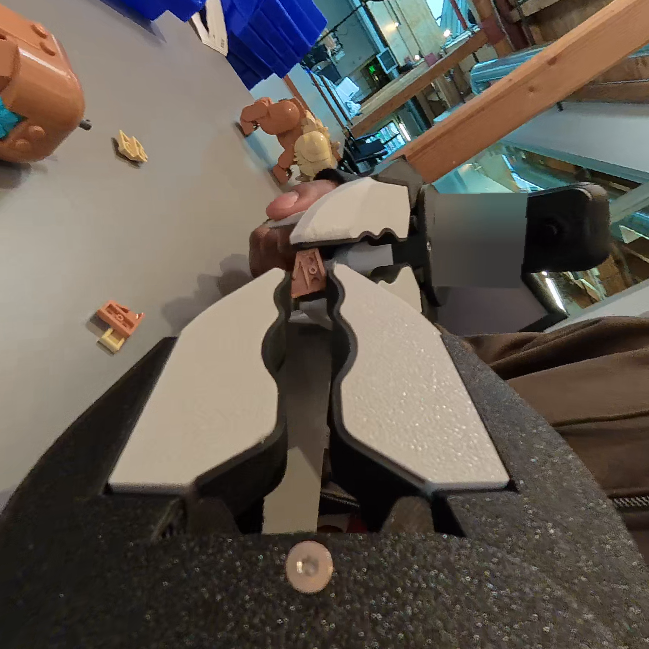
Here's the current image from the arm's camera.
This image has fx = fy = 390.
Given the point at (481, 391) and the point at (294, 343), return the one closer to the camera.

The point at (481, 391).

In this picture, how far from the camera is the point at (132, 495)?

6.3cm.

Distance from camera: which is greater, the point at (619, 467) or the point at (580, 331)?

The point at (580, 331).

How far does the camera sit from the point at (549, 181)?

439.0cm.

